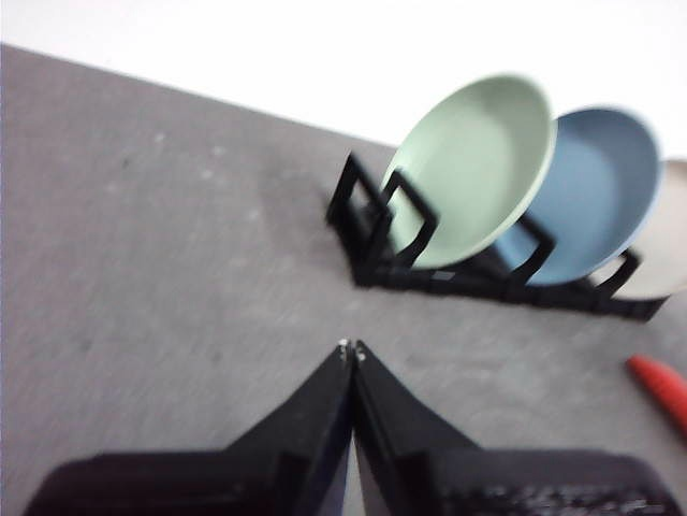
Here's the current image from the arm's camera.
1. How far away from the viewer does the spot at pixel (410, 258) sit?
~44.8 cm.
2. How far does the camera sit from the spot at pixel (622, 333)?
~54.6 cm.
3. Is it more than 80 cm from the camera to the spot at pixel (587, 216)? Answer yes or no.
No.
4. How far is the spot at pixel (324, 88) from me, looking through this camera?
~77.3 cm.
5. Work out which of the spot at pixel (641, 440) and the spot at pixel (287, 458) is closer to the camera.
The spot at pixel (287, 458).
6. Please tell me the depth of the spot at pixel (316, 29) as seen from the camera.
~71.5 cm.
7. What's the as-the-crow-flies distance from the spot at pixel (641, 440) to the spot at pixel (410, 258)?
~23.5 cm.
